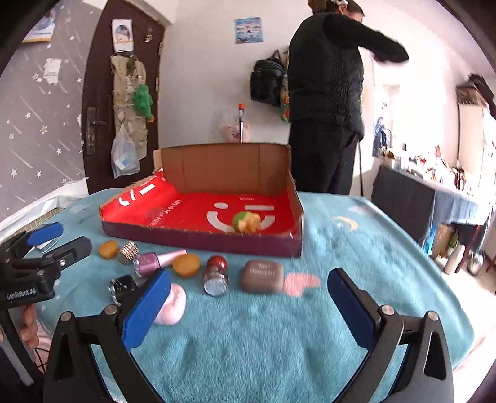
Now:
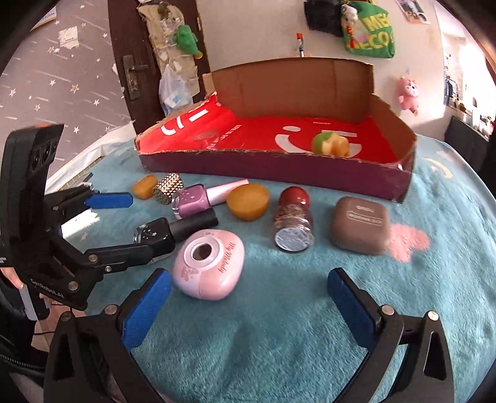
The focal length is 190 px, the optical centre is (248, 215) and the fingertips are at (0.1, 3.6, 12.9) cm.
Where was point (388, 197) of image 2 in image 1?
[287, 255]
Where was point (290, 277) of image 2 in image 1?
[216, 310]
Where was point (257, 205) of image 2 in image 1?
[192, 268]
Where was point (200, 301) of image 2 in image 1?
[161, 326]
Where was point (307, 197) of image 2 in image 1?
[225, 263]
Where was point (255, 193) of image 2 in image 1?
[191, 260]
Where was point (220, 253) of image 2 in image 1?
[171, 296]
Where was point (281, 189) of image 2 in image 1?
[208, 258]
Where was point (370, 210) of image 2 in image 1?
[268, 268]
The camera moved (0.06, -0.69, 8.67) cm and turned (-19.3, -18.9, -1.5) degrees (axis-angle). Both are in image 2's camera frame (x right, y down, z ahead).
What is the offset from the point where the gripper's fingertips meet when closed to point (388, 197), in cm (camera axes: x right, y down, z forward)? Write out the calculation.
Match in image 1: (287, 255)
Lens distortion: too large to triangulate
Estimated depth ≈ 15.3 cm
Right of the camera ≈ 14.0 cm
Down from the camera ≈ -1.8 cm
From the fingertips = (right, down, depth) − fingertips = (14.0, -1.8, 15.3) − (0.1, 3.6, 12.9) = (13.9, -5.4, 2.4) cm
Between the fingers? no
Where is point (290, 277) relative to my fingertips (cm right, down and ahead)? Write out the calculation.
Match in image 1: (216, 310)
Lens distortion: too large to triangulate
Estimated depth ≈ 12.0 cm
Right of the camera ≈ 2.8 cm
Down from the camera ≈ 4.1 cm
From the fingertips = (right, down, depth) − fingertips = (2.8, 4.1, 12.0) − (0.1, 3.6, 12.9) = (2.7, 0.5, -0.9) cm
Between the fingers? maybe
